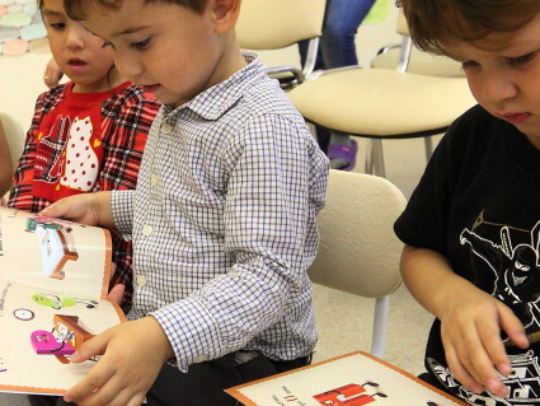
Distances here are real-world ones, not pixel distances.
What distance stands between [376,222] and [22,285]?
46 cm

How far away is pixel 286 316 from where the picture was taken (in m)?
1.05

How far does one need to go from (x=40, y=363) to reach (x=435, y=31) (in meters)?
0.52

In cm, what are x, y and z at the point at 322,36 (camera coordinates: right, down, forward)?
(16, -54, 273)

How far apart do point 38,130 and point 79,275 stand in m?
0.46

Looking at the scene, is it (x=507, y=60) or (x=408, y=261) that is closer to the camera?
(x=507, y=60)

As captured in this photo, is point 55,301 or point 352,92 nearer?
point 55,301

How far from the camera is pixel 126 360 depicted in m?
0.87

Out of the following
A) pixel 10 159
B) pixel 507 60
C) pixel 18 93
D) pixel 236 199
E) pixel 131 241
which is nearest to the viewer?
pixel 507 60

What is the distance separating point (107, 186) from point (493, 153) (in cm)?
67

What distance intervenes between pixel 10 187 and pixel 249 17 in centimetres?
108

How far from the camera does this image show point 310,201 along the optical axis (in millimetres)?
1025

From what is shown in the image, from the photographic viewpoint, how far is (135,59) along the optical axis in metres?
1.01

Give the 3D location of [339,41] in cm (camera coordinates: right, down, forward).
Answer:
(22, -53, 275)

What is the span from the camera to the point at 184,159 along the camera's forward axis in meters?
1.04

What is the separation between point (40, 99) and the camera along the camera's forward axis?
4.95 ft

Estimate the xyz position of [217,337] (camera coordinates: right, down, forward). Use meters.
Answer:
(-0.06, 0.15, 0.90)

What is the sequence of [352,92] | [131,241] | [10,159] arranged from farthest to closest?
[352,92]
[10,159]
[131,241]

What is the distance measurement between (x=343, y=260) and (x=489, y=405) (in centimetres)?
32

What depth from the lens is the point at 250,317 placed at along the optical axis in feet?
3.03

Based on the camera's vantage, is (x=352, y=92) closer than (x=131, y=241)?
No

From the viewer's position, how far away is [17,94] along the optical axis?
306 cm

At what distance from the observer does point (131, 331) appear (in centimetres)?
88
